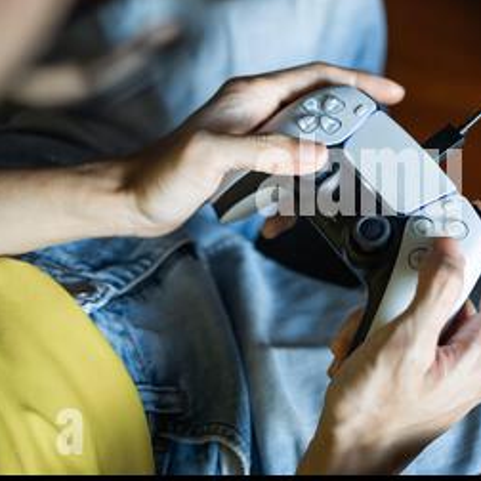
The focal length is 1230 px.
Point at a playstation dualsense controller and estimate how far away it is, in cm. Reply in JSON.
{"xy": [365, 199], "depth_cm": 68.1}
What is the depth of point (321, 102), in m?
0.70
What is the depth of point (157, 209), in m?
0.70
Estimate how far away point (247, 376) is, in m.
0.73
